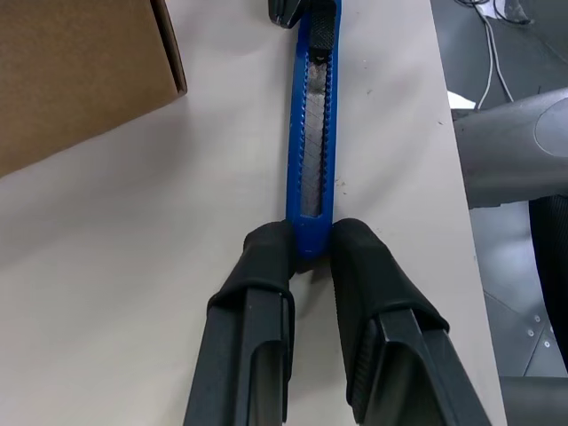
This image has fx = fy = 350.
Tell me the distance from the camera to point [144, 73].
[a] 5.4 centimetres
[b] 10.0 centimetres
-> b
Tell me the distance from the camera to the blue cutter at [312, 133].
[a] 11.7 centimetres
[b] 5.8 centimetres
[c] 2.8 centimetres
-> a
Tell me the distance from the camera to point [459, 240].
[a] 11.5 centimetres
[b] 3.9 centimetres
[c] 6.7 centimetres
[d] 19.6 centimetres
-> a
